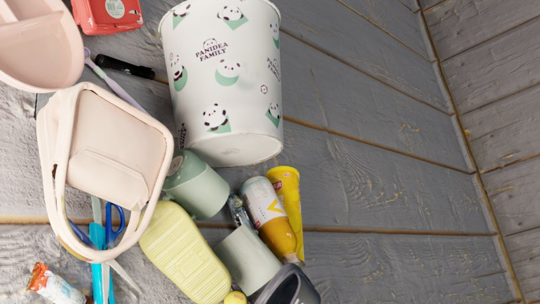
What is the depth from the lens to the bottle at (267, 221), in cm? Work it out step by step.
Opposite edges: (257, 176), (301, 267)
True span parallel to the image plane ≈ 19.4 cm
Span in pixels = √((301 − 257)² + (267 − 176)²) = 101 px
Focal length ≈ 610 px
Distance from the camera = focal length × true span / span in pixels = 610 × 19.4 / 101 = 117.2 cm
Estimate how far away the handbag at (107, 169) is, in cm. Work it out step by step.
Opposite edges: (92, 83), (92, 262)
True span parallel to the image plane ≈ 25.2 cm
Span in pixels = 262 − 83 = 179 px
Distance from the camera = focal length × true span / span in pixels = 610 × 25.2 / 179 = 85.9 cm
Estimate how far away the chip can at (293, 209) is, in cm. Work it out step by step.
Opposite edges: (268, 170), (304, 261)
True span parallel to the image plane ≈ 20.1 cm
Span in pixels = √((304 − 268)² + (261 − 170)²) = 98 px
Distance from the camera = focal length × true span / span in pixels = 610 × 20.1 / 98 = 125.1 cm
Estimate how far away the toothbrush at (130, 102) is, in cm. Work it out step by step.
Opposite edges: (46, 99), (147, 112)
True span parallel to the image plane ≈ 15.8 cm
Span in pixels = √((147 − 46)² + (112 − 99)²) = 102 px
Distance from the camera = focal length × true span / span in pixels = 610 × 15.8 / 102 = 94.5 cm
